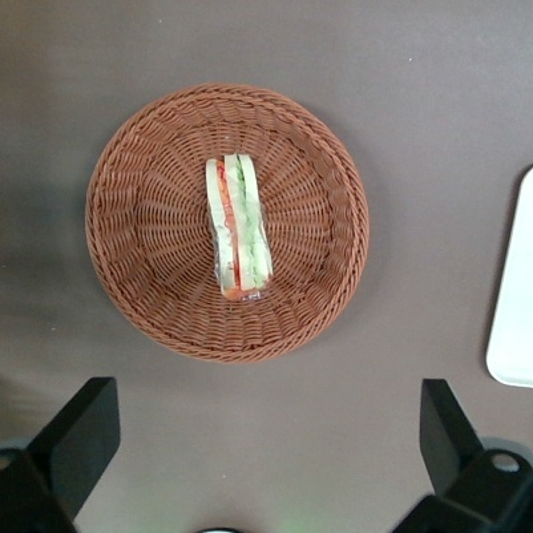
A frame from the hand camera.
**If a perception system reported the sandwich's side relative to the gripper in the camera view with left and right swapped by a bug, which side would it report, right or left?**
Right.

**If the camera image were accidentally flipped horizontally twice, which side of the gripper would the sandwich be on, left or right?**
Left.

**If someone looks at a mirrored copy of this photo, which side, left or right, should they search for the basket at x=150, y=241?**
Right.

